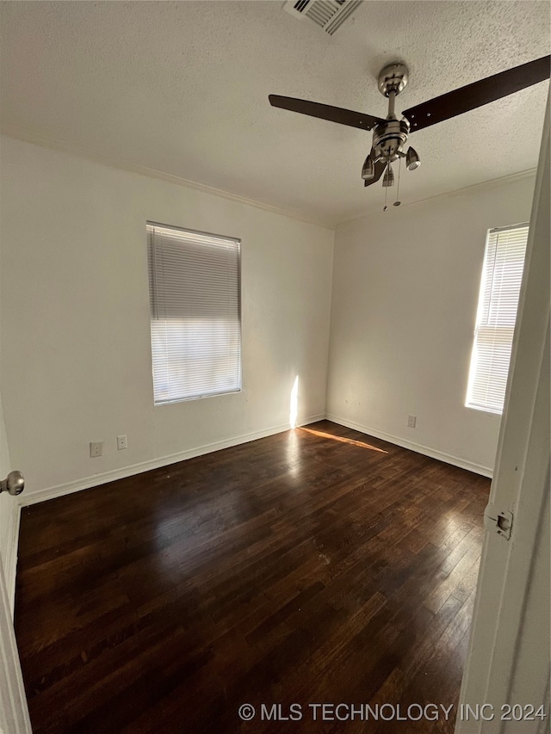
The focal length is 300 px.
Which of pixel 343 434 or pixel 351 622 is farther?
pixel 343 434

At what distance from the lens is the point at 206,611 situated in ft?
4.70

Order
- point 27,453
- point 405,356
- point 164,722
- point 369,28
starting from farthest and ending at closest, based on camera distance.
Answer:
point 405,356, point 27,453, point 369,28, point 164,722

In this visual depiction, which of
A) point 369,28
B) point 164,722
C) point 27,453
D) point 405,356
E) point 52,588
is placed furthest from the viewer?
point 405,356

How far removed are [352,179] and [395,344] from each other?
5.59 feet

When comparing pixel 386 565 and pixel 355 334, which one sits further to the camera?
pixel 355 334

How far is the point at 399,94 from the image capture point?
1591mm

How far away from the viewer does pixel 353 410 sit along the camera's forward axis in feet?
12.7

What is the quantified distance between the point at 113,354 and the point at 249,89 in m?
2.01

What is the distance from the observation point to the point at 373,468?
2.83m

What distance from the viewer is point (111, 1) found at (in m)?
1.15

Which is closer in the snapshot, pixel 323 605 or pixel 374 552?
pixel 323 605

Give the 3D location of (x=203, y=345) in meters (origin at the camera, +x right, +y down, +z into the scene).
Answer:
(-0.72, -0.21, 2.97)

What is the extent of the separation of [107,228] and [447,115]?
2300mm

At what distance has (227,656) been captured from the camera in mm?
1246

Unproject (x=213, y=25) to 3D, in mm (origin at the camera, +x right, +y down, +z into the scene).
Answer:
(-259, -1420, 1240)

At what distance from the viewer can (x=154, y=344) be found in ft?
8.79

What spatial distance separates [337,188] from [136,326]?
2.19 meters

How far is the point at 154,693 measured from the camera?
112cm

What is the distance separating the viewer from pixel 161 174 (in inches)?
96.9

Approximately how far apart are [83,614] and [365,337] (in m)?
3.36

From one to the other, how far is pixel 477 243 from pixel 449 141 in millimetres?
1031

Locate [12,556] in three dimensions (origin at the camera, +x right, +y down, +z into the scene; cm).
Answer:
(-145, 104, 164)
